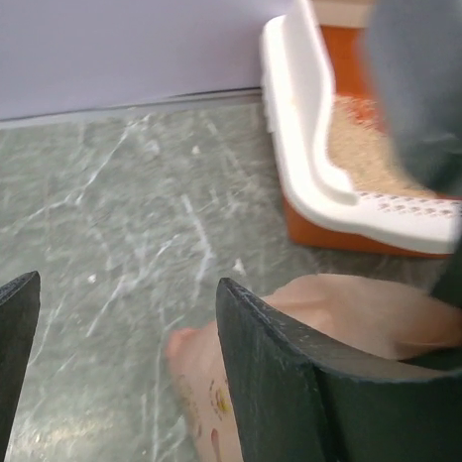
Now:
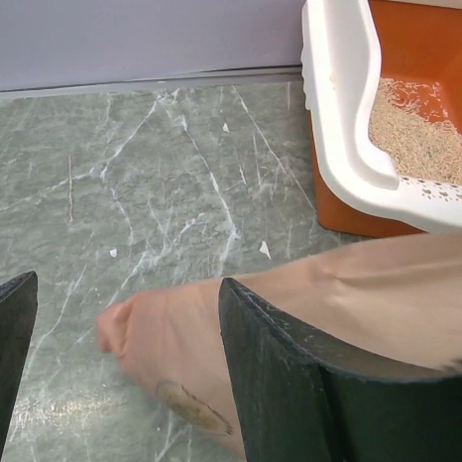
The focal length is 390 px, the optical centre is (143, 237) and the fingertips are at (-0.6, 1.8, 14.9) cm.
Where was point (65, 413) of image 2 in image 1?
[51, 443]
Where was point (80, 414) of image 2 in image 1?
[66, 443]
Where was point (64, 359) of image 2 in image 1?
[48, 388]
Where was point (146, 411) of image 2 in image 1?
[131, 436]
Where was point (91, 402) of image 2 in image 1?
[76, 429]
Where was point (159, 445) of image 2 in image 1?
out of view
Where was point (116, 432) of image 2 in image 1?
[102, 459]
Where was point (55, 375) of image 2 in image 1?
[39, 405]
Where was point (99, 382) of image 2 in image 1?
[83, 409]
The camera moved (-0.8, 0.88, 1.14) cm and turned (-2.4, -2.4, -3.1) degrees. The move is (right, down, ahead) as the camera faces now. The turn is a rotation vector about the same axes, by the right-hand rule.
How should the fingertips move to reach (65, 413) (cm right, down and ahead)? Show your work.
In image 1: (51, 443)
Lens distortion: small
Without the rotation = (51, 443) rotated by (2.4, 2.4, 3.1) degrees = (60, 416)
Shift in x = 60 - 65 = -5 px, too small to triangulate
Depth ~ 36.1 cm
Right of the camera ~ -7.2 cm
Down from the camera ~ 16.5 cm
From the fingertips = (right, down, depth) - fingertips = (-7.2, 16.5, 36.1) - (-0.6, 1.8, 14.9) = (-6.6, 14.7, 21.2) cm
Would closing now pinch that exact spot? no
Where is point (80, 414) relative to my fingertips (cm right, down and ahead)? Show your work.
In image 1: (66, 443)
Lens distortion: small
Without the rotation = (66, 443) rotated by (2.4, 2.4, 3.1) degrees = (74, 417)
Shift in x = 74 - 80 = -6 px, too small to triangulate
Depth ~ 36.0 cm
Right of the camera ~ -5.8 cm
Down from the camera ~ 16.5 cm
From the fingertips = (right, down, depth) - fingertips = (-5.8, 16.5, 36.0) - (-0.6, 1.8, 14.9) = (-5.2, 14.7, 21.1) cm
Would closing now pinch that exact spot? no
